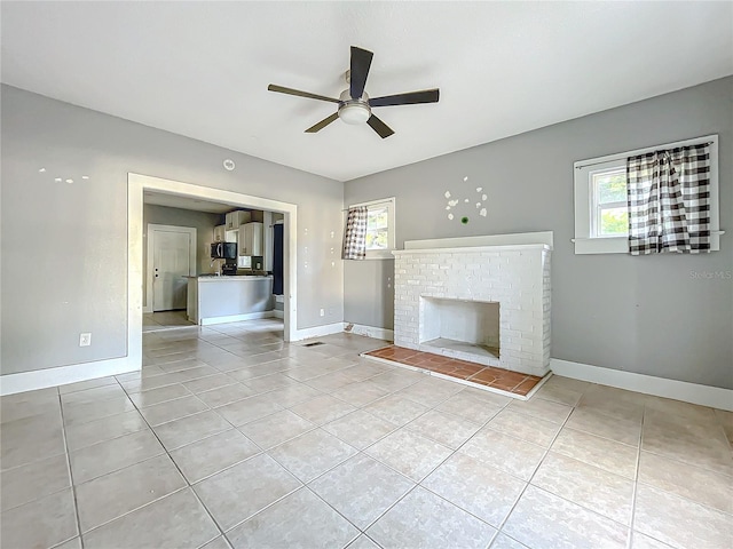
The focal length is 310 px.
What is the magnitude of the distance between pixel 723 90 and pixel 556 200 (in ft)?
4.64

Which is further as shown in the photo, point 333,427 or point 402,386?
point 402,386

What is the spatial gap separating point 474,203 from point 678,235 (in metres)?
1.99

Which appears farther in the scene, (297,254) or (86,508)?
(297,254)

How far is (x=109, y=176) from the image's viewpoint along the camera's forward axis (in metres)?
3.28

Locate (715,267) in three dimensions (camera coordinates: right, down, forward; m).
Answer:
(2.96, -0.06, 2.62)

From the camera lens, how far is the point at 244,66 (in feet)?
8.13

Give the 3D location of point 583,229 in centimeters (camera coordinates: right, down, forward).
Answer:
(228, -47, 324)

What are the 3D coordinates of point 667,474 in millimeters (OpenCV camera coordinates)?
(1695, 1127, 1740)

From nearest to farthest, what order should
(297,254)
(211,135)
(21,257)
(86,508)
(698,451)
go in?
(86,508) → (698,451) → (21,257) → (211,135) → (297,254)

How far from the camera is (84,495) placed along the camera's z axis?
1528 millimetres

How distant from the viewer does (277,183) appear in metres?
4.77

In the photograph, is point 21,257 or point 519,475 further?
point 21,257

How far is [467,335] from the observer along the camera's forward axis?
436 centimetres

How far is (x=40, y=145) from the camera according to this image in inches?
115

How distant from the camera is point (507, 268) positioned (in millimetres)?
3453

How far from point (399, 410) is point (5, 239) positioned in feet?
12.4

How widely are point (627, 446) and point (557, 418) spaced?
0.44 metres

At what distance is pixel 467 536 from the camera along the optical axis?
132 cm

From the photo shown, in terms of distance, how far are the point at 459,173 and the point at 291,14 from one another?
2879 millimetres

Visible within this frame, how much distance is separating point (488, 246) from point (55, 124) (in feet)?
15.2

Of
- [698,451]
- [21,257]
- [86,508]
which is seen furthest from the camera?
[21,257]

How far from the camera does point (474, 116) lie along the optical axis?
128 inches
